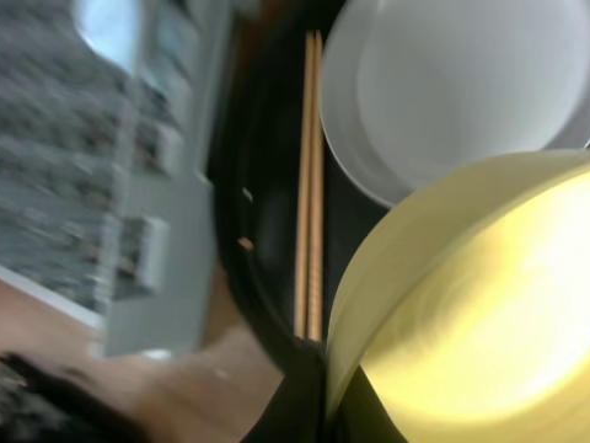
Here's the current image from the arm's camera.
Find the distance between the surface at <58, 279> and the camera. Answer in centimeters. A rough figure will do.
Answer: Estimated at 49 centimeters.
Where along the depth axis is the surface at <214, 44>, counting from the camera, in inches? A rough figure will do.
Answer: Roughly 13 inches.
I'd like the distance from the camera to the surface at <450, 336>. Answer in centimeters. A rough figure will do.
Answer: 12 centimeters or so.
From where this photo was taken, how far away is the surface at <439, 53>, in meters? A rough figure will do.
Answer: Roughly 0.28 meters.
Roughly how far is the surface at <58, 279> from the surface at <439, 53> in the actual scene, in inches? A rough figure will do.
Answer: 19 inches
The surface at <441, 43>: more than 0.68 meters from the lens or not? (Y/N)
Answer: N
